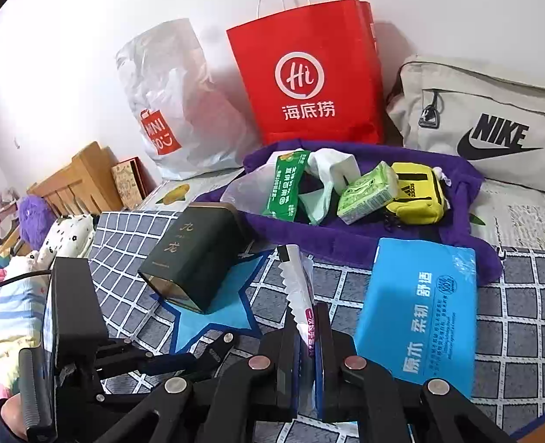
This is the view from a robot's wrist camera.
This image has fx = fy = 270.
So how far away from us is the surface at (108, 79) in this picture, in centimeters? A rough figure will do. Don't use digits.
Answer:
sixty-seven centimetres
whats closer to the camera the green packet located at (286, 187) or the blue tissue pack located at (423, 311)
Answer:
the blue tissue pack
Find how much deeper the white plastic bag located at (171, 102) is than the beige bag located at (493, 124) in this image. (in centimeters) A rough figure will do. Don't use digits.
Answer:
sixteen centimetres
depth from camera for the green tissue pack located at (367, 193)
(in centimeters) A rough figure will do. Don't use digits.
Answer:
twenty-eight centimetres
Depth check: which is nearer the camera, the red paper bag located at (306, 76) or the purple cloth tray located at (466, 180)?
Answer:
the purple cloth tray
